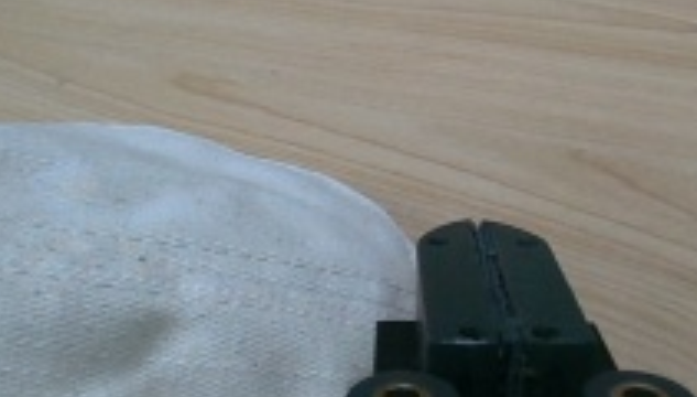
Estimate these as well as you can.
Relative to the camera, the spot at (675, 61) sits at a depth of 0.191 m.
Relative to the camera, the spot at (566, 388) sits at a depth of 0.079 m.
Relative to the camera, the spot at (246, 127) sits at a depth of 0.199 m.
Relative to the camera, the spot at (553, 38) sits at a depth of 0.204 m.
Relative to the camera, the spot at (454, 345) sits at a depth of 0.081 m.
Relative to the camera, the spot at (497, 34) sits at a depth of 0.209 m.
